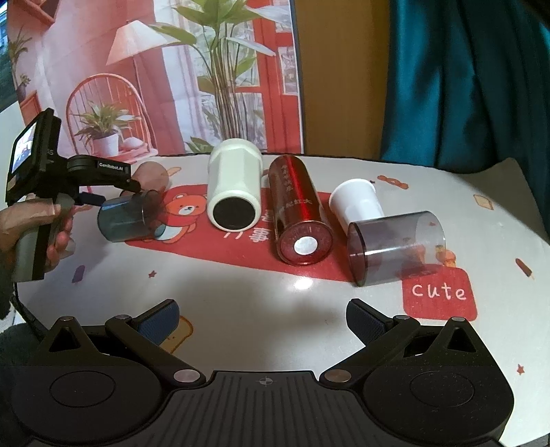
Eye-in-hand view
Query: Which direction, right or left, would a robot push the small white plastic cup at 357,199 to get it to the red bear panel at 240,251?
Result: left
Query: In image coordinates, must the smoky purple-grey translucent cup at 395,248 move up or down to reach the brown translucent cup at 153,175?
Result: up
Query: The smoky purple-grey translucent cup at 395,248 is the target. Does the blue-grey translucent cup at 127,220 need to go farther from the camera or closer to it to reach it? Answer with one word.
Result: closer
